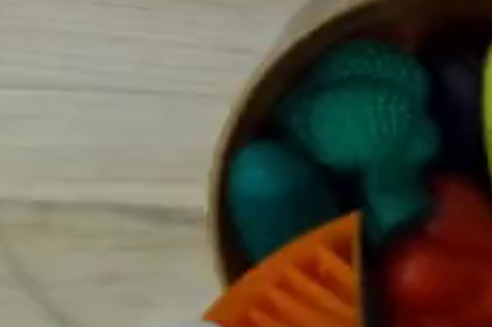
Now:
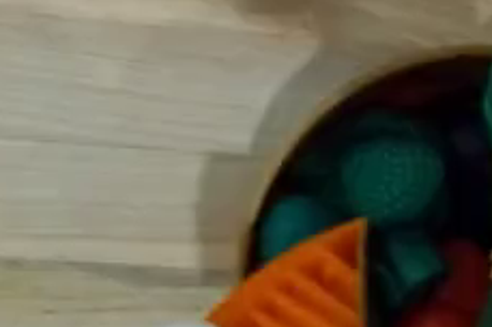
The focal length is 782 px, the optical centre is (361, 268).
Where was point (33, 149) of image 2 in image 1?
[58, 98]
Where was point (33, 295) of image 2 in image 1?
[66, 235]
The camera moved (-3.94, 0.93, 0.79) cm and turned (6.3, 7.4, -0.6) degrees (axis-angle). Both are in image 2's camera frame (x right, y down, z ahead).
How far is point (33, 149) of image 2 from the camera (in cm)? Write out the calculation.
Match in image 1: (58, 98)
Lens distortion: small
With the camera's turn undone = (58, 98) rotated by (-6.3, -7.4, 0.6) degrees = (-57, 175)
Shift in x = -57 - 33 = -90 px
Pixels from centre = -57 - 361 = -418 px
Depth = (focal length * move right - pixels from centre * move ahead) / shift = (782 * (-3.94) - (-418) * 0.79) / (-90) = (-3081.08 - (-330.22)) / (-90) = -2750.86 / (-90) = 30.6 cm
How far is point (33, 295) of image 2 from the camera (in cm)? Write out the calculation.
Match in image 1: (66, 235)
Lens distortion: small
With the camera's turn undone = (66, 235) rotated by (-6.3, -7.4, 0.6) degrees = (-57, 318)
Shift in x = -57 - 33 = -90 px
Pixels from centre = -57 - 361 = -418 px
Depth = (focal length * move right - pixels from centre * move ahead) / shift = (782 * (-3.94) - (-418) * 0.79) / (-90) = (-3081.08 - (-330.22)) / (-90) = -2750.86 / (-90) = 30.6 cm
